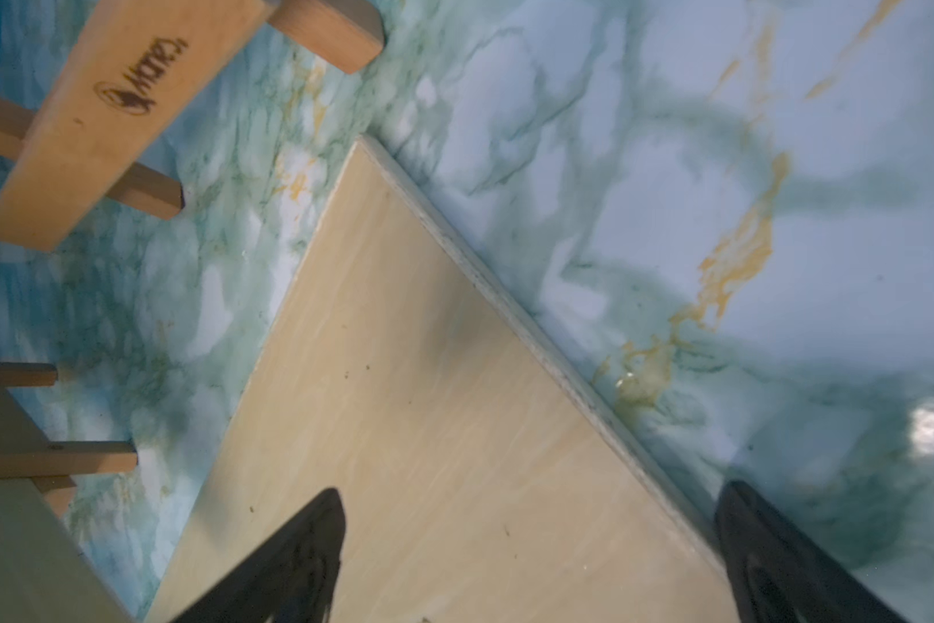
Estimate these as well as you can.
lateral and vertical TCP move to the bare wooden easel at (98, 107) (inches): left 5, then up 3
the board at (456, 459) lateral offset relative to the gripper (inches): left 1
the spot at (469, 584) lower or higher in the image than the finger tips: lower
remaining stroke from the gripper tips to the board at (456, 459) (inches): 1
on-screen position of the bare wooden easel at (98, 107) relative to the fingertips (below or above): above
